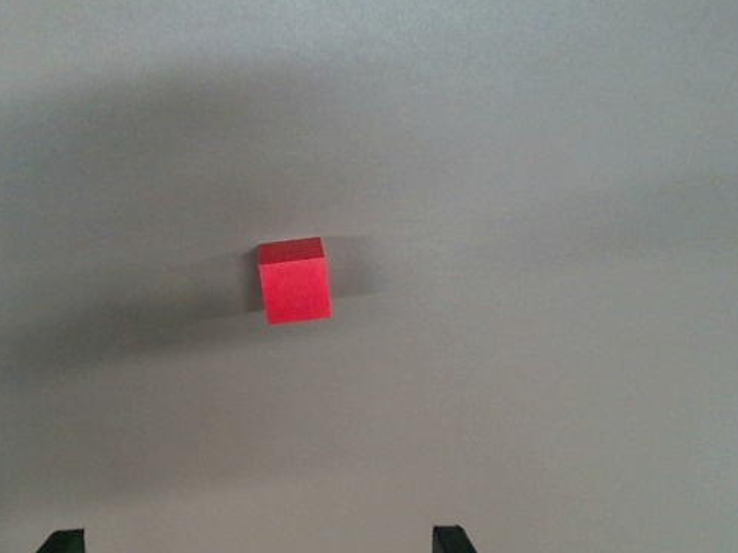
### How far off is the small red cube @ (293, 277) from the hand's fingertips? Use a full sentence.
Right now, the small red cube @ (293, 277) is 16.8 centimetres from the gripper tips.

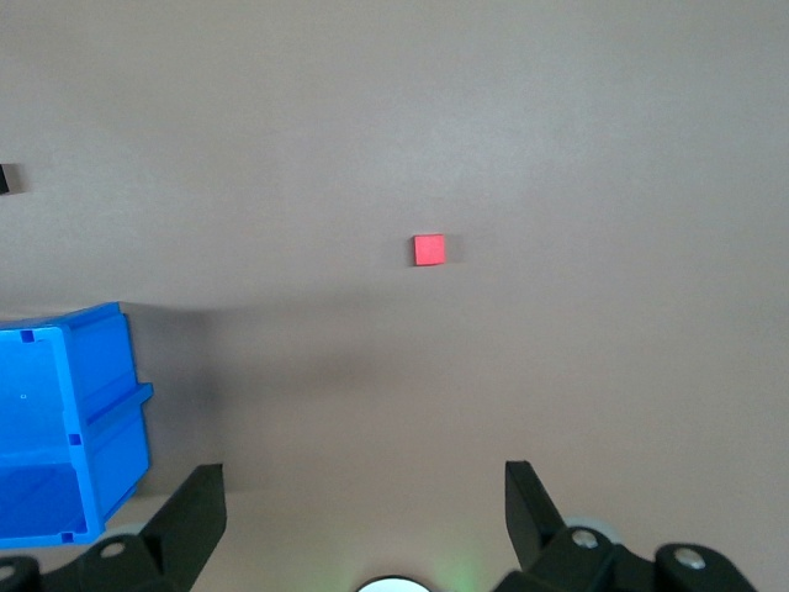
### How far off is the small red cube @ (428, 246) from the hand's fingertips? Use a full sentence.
Right now, the small red cube @ (428, 246) is 44.1 centimetres from the gripper tips.

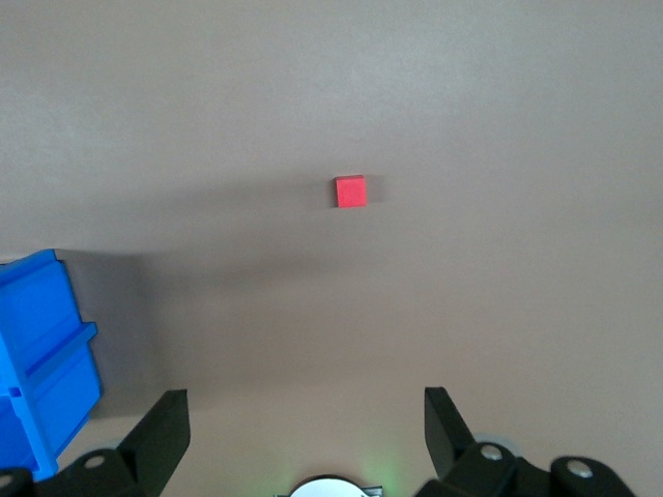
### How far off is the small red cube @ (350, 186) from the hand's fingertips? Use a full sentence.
Right now, the small red cube @ (350, 186) is 36.3 centimetres from the gripper tips.

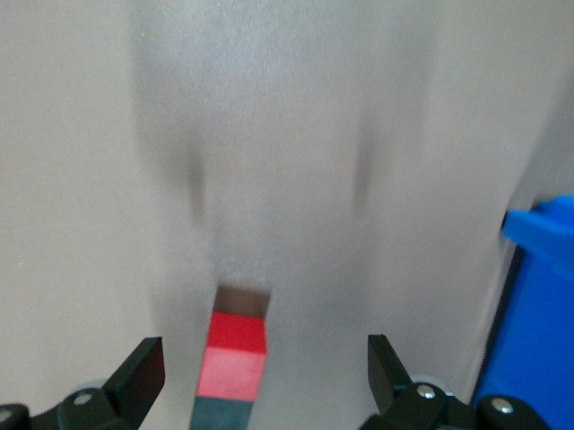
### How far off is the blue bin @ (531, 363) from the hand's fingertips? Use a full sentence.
Right now, the blue bin @ (531, 363) is 16.6 centimetres from the gripper tips.

